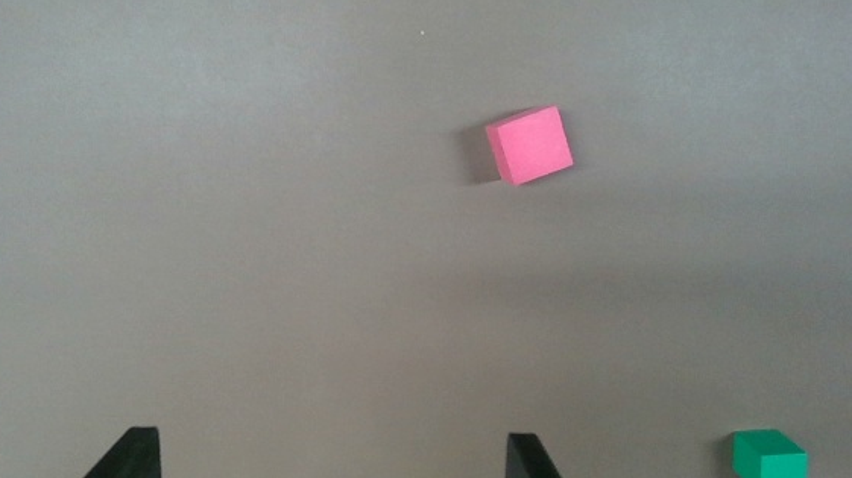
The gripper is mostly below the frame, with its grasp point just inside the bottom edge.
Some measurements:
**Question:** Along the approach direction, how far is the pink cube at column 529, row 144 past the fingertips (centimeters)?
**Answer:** Approximately 40.3 centimeters.

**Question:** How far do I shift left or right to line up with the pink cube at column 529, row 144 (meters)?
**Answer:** Estimate: 0.159 meters right.

